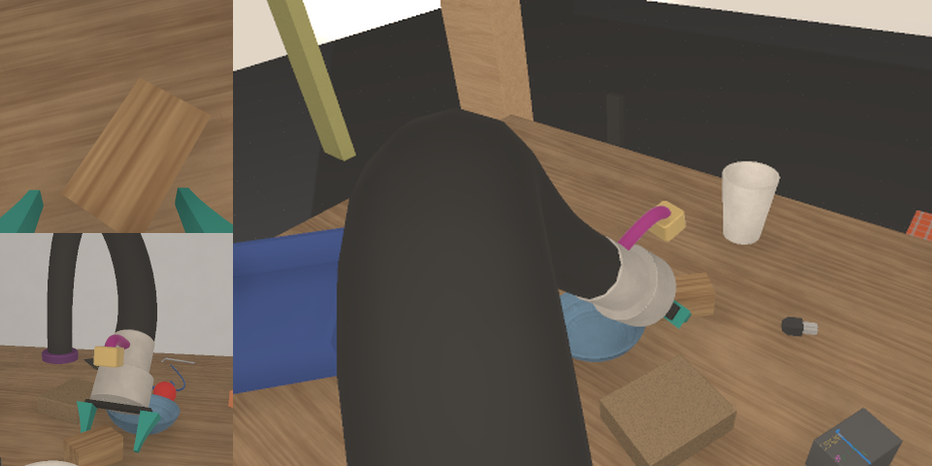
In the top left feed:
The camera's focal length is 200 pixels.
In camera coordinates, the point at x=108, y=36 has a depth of 15cm.
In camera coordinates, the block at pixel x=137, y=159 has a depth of 8cm.
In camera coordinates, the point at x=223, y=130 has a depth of 12cm.
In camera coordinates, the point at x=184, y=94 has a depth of 14cm.
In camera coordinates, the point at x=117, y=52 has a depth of 15cm.
